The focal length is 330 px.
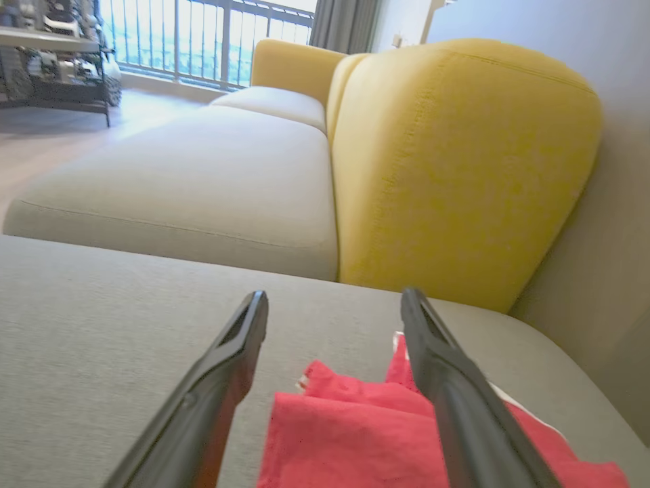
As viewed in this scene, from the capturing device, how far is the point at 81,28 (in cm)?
221.8

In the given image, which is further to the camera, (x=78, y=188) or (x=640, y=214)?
(x=78, y=188)

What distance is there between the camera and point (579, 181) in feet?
1.513

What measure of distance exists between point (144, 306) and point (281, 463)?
0.202m

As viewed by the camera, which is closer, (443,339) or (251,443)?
(443,339)

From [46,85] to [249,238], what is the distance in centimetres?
264.0

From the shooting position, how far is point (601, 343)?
443mm

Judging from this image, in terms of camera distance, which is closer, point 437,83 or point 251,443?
point 251,443

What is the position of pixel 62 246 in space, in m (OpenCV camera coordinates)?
(-0.301, 0.003, 0.382)

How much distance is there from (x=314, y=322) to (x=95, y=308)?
0.200m

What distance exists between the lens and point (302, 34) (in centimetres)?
331.3

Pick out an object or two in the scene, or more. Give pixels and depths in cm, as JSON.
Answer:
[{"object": "garment", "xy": [355, 434], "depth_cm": 17.9}, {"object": "low table", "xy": [9, 41], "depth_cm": 151.3}]

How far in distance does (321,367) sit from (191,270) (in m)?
0.223

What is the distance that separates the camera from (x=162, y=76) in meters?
3.456

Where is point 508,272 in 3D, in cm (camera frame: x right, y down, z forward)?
(29.0, 4.5, 52.7)

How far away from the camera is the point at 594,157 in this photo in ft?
1.496

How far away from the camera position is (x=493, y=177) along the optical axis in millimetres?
457

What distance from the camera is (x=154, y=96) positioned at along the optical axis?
3085mm
